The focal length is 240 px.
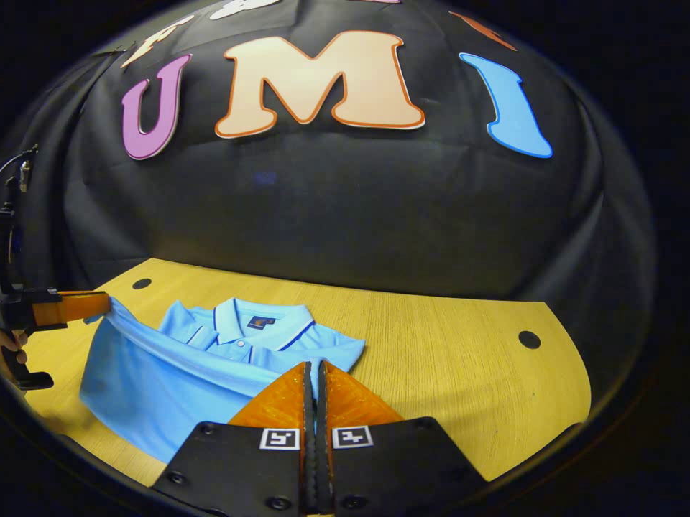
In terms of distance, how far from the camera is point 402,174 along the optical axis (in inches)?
14.36

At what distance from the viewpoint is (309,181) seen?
1.260 ft

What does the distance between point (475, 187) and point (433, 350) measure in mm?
325

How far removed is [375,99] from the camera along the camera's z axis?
0.302 metres

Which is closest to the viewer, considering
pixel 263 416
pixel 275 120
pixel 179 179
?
pixel 263 416

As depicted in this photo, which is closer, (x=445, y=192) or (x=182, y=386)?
(x=182, y=386)

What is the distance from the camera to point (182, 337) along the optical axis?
0.280 metres

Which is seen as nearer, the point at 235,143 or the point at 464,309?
the point at 235,143

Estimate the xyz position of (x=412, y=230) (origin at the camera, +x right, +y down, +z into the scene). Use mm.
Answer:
(125, -59, 413)

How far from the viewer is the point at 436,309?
418mm

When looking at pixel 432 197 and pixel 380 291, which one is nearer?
pixel 432 197

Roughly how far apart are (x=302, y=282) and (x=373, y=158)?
1.064 feet

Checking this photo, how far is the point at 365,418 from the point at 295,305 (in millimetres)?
354

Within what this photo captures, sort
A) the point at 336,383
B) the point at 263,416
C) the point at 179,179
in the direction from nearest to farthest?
the point at 263,416 → the point at 336,383 → the point at 179,179

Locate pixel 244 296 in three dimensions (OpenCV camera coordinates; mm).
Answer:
(-203, 87, 429)

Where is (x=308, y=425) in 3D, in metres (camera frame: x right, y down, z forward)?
(-0.011, 0.074, 0.067)

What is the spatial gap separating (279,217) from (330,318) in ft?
0.769

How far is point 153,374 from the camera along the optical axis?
7.38 inches

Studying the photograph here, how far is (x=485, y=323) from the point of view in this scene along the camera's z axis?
0.372 meters

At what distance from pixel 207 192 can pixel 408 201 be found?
394 mm

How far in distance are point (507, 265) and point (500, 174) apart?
22.1 centimetres

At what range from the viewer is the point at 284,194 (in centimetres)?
39.9

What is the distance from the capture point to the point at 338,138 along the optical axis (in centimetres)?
34.3
